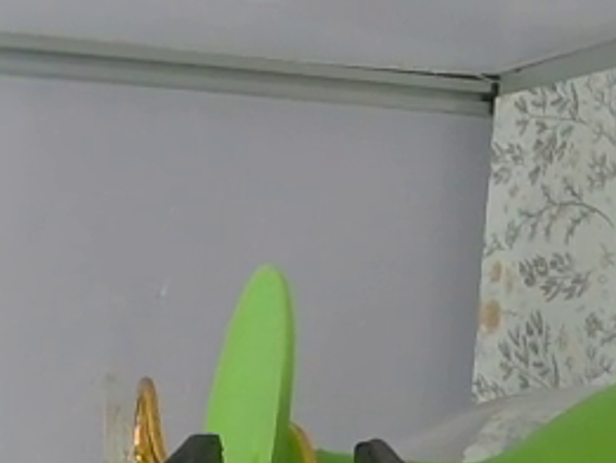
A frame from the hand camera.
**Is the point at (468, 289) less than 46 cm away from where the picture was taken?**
no

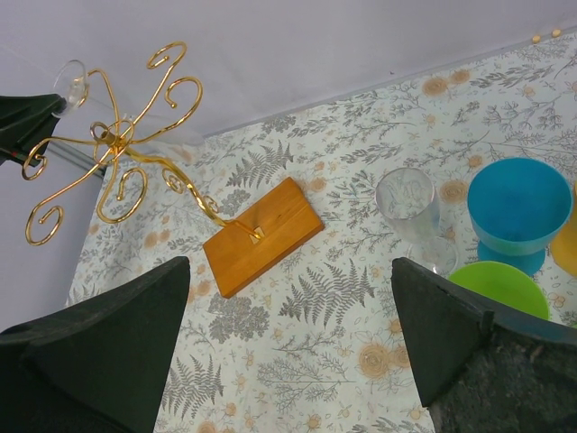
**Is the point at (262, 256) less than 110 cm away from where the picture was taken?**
yes

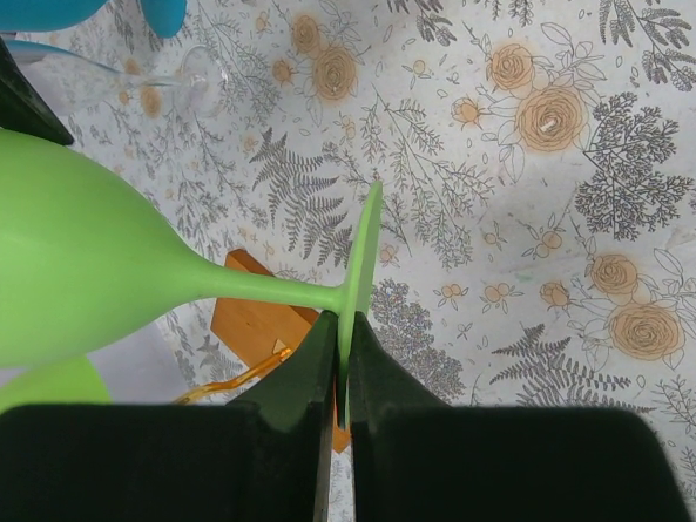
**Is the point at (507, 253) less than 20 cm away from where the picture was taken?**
no

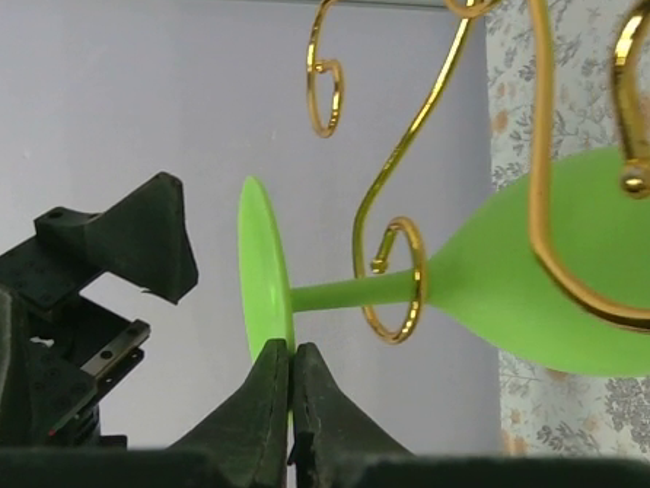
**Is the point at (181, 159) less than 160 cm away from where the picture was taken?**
yes

